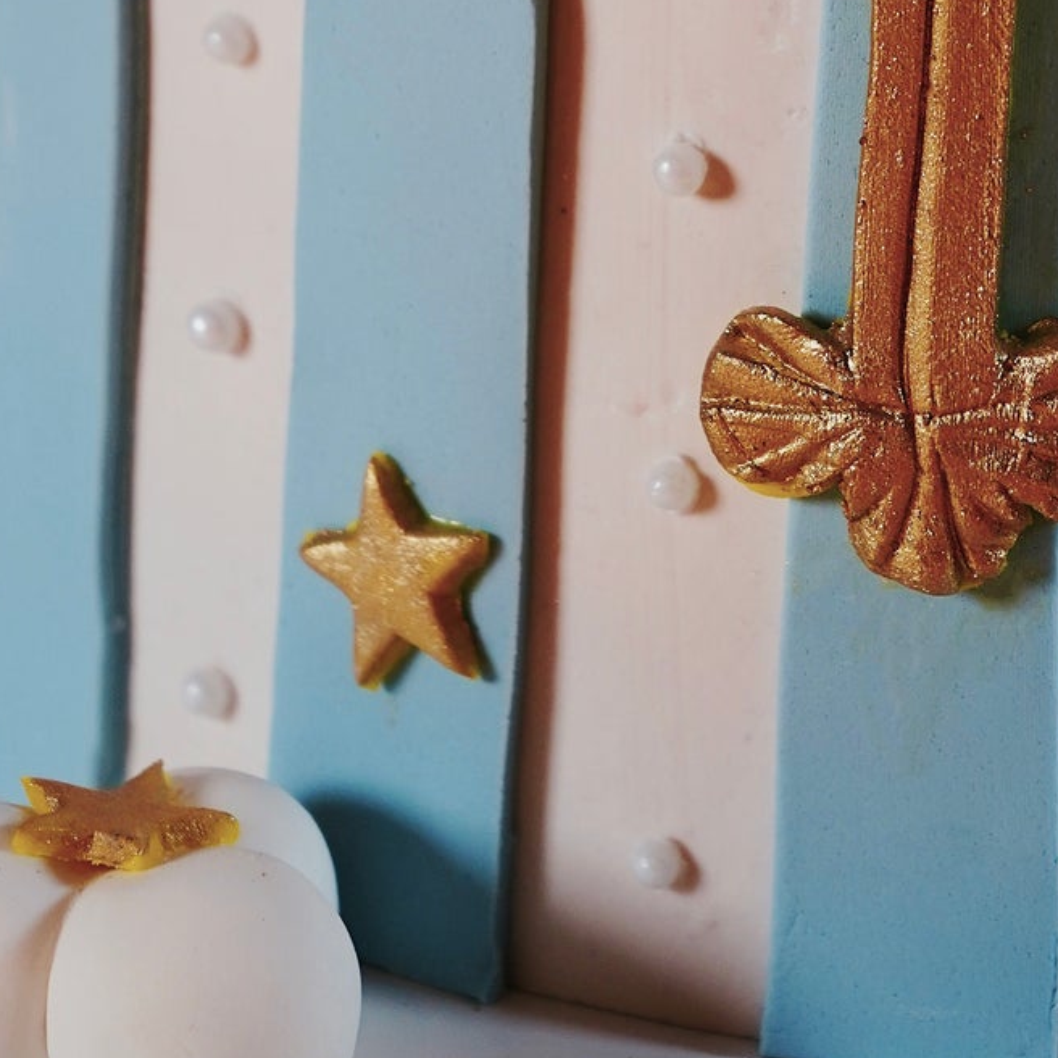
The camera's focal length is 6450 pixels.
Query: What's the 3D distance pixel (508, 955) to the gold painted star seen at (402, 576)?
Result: 2.9 cm
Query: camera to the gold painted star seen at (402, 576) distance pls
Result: 44.4 cm
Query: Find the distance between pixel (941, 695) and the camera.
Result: 43.4 cm
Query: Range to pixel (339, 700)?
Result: 45.2 cm
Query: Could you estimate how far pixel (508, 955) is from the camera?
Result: 45.1 cm
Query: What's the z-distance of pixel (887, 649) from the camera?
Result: 43.4 cm
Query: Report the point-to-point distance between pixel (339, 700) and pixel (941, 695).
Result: 4.5 cm
